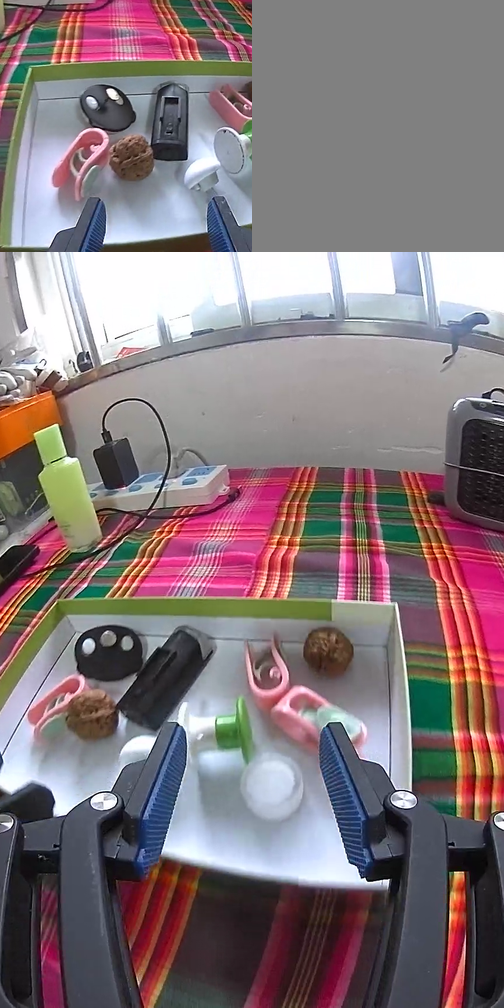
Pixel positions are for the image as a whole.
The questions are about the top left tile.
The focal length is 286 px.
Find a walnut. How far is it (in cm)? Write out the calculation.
Position in the image: (131, 158)
Opposite edges: (119, 140), (144, 178)
Size in pixels = sqrt((144 - 119)^2 + (178 - 140)^2) = 45 px
Actual size: about 2.8 cm
Distance from the camera = focal length * actual size / size in pixels = 286 * 2.8 / 45 = 17.8 cm
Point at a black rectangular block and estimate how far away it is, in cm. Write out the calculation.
Position in the image: (169, 123)
Opposite edges: (153, 121), (188, 122)
Size in pixels = sqrt((188 - 153)^2 + (122 - 121)^2) = 35 px
Actual size: about 2.5 cm
Distance from the camera = focal length * actual size / size in pixels = 286 * 2.5 / 35 = 20.4 cm
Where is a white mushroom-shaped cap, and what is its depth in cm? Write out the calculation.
Position in the image: (200, 174)
Opposite edges: (199, 190), (204, 157)
Size in pixels = sqrt((204 - 199)^2 + (190 - 157)^2) = 33 px
Actual size: about 2.1 cm
Distance from the camera = focal length * actual size / size in pixels = 286 * 2.1 / 33 = 18.2 cm
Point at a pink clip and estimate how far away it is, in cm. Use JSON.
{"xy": [82, 160], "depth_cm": 17.7}
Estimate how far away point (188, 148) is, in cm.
21.1
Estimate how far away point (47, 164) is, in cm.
18.6
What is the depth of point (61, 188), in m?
0.175
